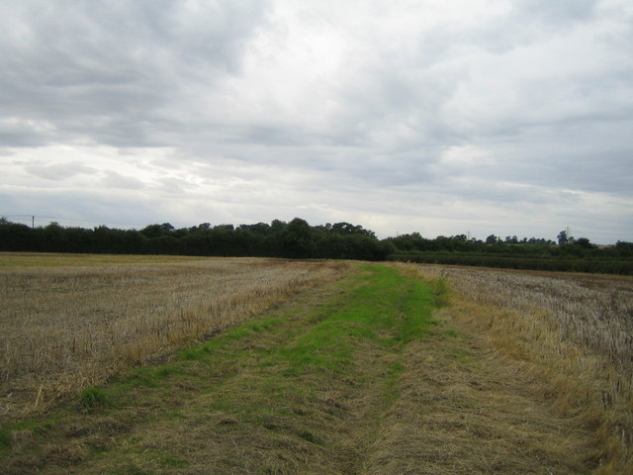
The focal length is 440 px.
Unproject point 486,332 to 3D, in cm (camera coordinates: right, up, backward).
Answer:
(567, -319, -1473)

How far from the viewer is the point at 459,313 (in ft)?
63.9

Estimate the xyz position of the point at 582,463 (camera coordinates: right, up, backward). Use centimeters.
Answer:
(360, -307, -598)

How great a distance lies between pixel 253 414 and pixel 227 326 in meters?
8.05

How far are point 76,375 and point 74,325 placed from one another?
245 inches

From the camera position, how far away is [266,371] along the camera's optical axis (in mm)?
9859

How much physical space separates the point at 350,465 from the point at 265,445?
120 cm

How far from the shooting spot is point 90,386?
311 inches

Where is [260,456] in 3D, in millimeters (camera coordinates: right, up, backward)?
(-739, -2896, -5824)

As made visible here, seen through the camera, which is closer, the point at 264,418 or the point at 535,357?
the point at 264,418

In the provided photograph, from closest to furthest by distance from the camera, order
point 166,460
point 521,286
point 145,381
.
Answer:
1. point 166,460
2. point 145,381
3. point 521,286

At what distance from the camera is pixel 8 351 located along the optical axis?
1013 cm

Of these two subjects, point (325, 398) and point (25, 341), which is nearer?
point (325, 398)

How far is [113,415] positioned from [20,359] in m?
4.07

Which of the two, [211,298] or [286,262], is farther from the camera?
[286,262]

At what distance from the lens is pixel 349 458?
6.25 m

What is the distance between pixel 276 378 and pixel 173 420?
2624mm

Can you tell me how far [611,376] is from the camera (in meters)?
9.27

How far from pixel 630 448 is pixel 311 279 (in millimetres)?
27545

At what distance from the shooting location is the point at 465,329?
15891 millimetres

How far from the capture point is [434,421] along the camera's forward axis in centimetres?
720

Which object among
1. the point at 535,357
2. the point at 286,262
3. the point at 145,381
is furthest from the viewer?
the point at 286,262

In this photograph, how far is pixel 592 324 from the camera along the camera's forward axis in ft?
59.2
